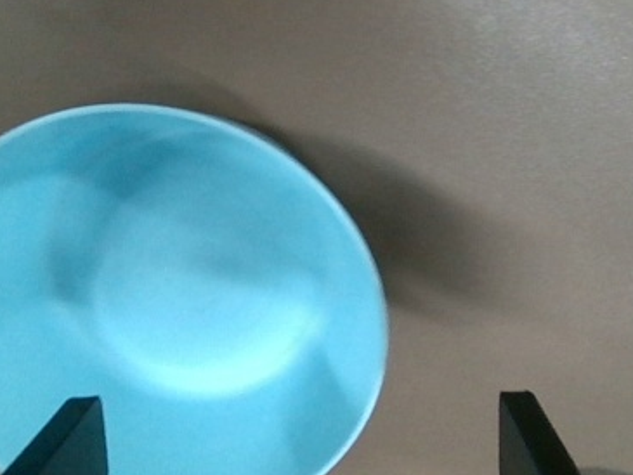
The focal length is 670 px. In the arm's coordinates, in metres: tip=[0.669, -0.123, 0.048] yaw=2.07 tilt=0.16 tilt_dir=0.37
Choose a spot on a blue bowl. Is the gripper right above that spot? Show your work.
Blue bowl: pixel (144, 307)
Where the gripper would land: (314, 320)
Offset right in the picture ≈ -0.055 m
Offset up in the picture ≈ 0.002 m
Picture right, in the arm's axes = (cos(yaw), sin(yaw)) = (cos(2.07), sin(2.07)) = (-0.479, 0.878)
Picture up, in the arm's axes = (-sin(yaw), cos(yaw)) = (-0.878, -0.479)
Move = offset right × picture right + offset up × picture up = -0.055 × (-0.479, 0.878) + 0.002 × (-0.878, -0.479) = (0.025, -0.049) m
Target = tip + move = (0.669, -0.123) + (0.025, -0.049) = (0.694, -0.172) m
Length of the move = √(0.025² + (-0.049)²) = 0.055 m
Lined up (within 0.02 m)? 0.055 ≥ 0.02, so no
